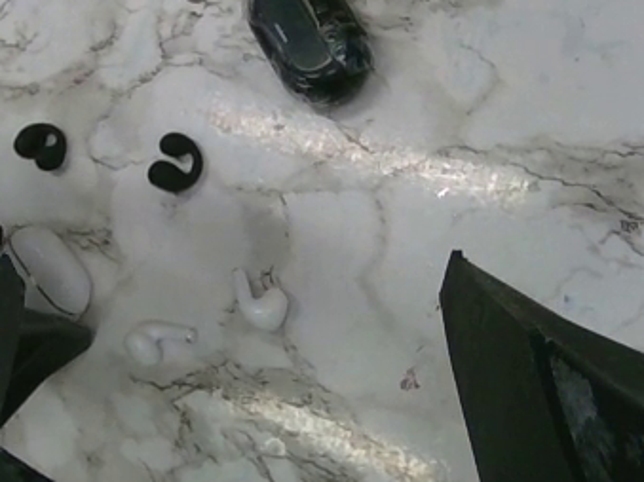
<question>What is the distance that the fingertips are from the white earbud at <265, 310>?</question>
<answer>15.5 cm</answer>
